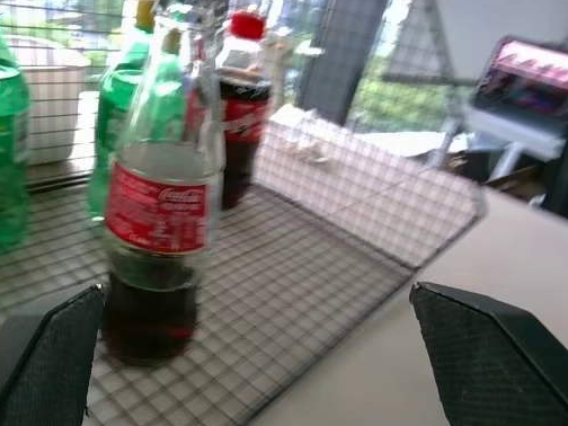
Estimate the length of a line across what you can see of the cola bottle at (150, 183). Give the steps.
Real size ≈ 5.1 cm
Endpoints: (110, 178), (219, 192)
Size in the image = √((219 - 110)² + (192 - 178)²) = 110 px
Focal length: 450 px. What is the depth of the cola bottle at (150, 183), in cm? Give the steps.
Depth = focal length · real size / size in the image = 450 · 5.1 / 110 = 20.9 cm
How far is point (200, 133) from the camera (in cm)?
19.7
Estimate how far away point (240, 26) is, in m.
0.369
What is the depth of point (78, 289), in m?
0.090
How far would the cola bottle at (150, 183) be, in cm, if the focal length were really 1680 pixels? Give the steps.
Depth = focal length · real size / size in the image = 1680 · 5.1 / 110 = 77.9 cm
